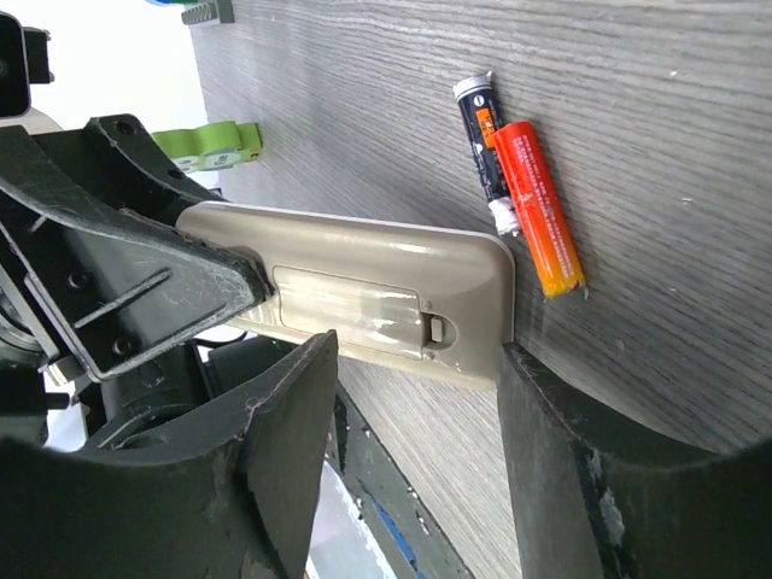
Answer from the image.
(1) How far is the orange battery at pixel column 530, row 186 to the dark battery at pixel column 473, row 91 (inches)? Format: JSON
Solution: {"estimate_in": 1.2}
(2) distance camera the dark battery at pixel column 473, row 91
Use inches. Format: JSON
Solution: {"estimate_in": 5.3}
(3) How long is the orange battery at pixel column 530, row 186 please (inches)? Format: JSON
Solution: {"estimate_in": 1.7}
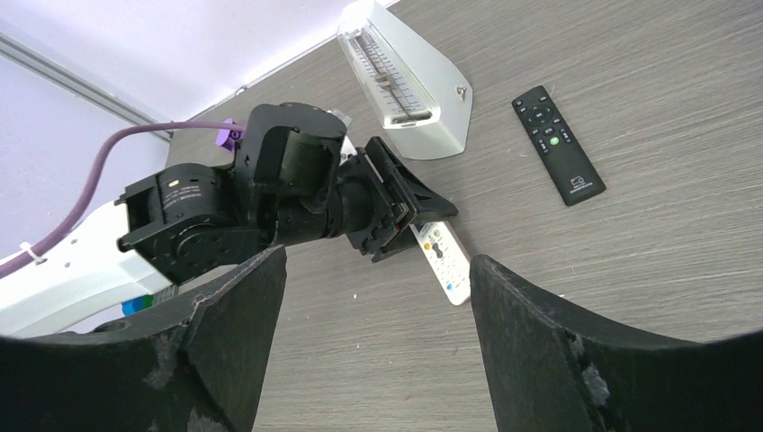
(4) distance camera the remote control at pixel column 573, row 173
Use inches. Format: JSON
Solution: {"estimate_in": 15.5}
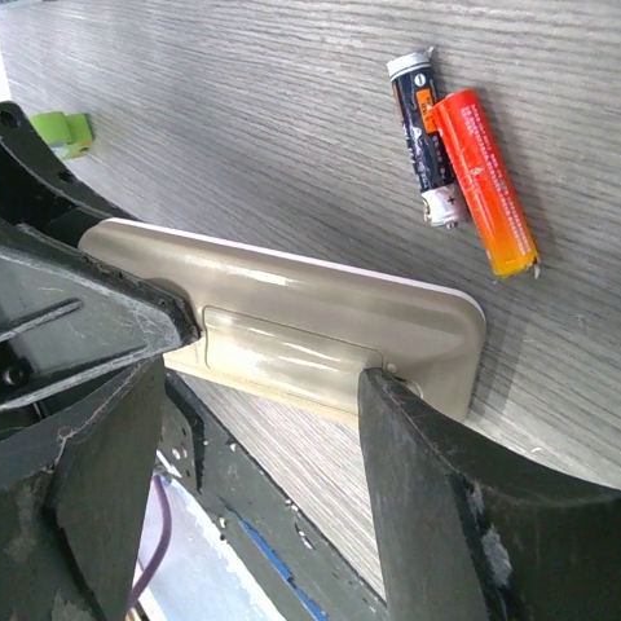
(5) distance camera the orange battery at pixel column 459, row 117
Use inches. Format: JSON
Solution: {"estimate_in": 4.9}
